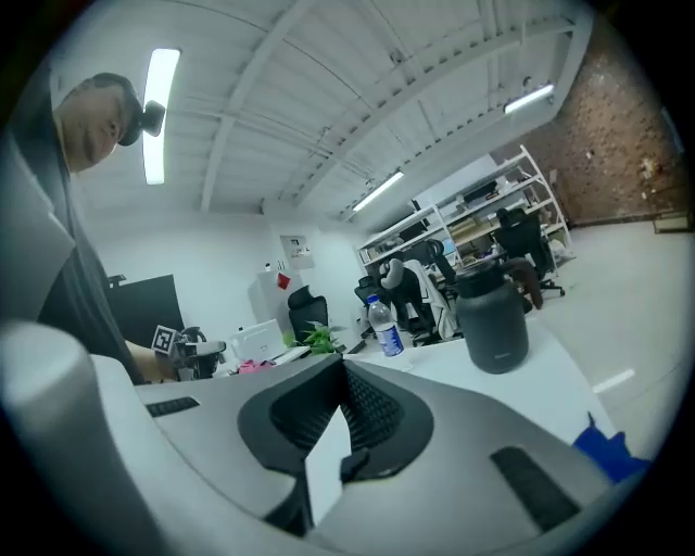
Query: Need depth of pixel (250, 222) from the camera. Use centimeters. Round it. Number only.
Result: 230
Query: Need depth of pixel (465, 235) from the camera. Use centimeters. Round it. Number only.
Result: 252
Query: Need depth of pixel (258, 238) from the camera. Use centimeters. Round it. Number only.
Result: 232
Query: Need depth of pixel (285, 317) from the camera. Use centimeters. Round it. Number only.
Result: 168
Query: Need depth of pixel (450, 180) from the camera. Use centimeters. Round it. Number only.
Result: 328
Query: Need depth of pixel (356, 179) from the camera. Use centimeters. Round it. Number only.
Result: 309
